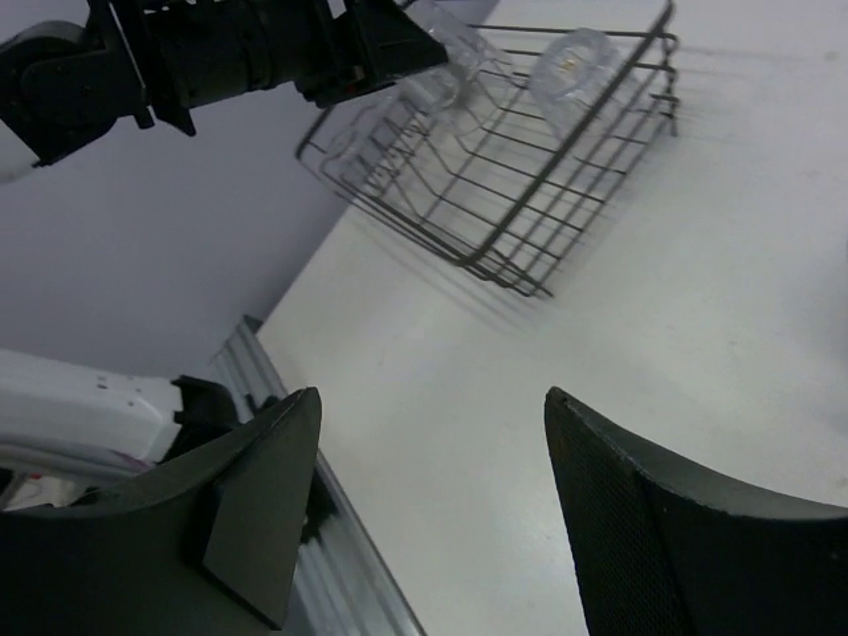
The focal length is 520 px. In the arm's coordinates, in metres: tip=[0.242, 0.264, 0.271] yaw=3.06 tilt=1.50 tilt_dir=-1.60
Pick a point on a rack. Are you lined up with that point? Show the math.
Rack: at (498, 199)
Where the gripper would land if lowered vertically: (695, 540)
Offset right in the image ≈ -0.099 m
Offset up in the image ≈ 0.353 m
Image right, in the arm's axes = (cos(yaw), sin(yaw)) = (cos(3.06), sin(3.06)) = (-0.997, 0.082)
Image up, in the arm's axes = (-sin(yaw), cos(yaw)) = (-0.082, -0.997)
Move = offset right × image right + offset up × image up = -0.099 × (-0.997, 0.082) + 0.353 × (-0.082, -0.997) = (0.070, -0.360) m
Goal = tip + move = (0.242, 0.264) + (0.070, -0.360) = (0.312, -0.096) m
Length of the move = √(0.070² + (-0.360)²) = 0.367 m
Lined up (within 0.02 m)? 0.367 ≥ 0.02, so no
